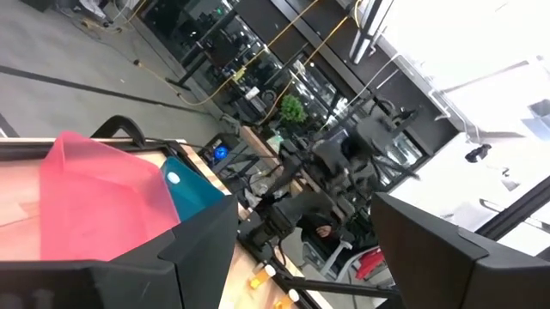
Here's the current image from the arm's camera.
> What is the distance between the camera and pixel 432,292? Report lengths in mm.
69 mm
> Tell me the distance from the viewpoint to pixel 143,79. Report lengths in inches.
132.9 in
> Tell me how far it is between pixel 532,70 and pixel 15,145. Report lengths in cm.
391.0 cm
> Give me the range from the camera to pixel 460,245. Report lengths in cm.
6.3 cm
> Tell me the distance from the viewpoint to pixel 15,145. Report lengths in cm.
39.7 cm
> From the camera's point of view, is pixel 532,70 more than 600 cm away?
no
